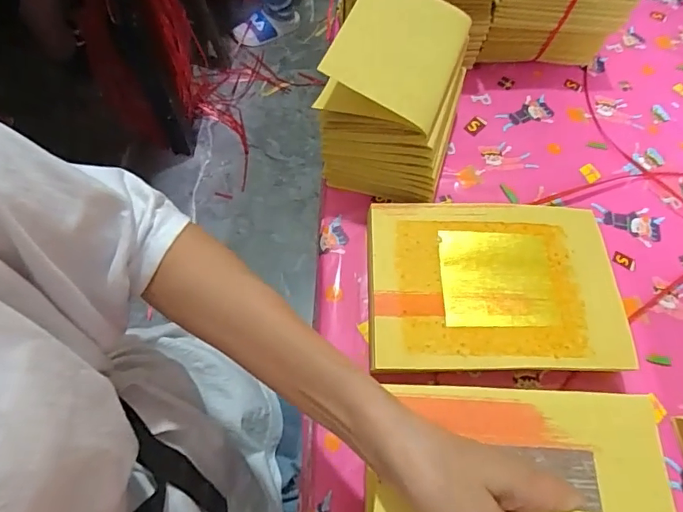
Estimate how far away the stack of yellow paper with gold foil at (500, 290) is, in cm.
45.0
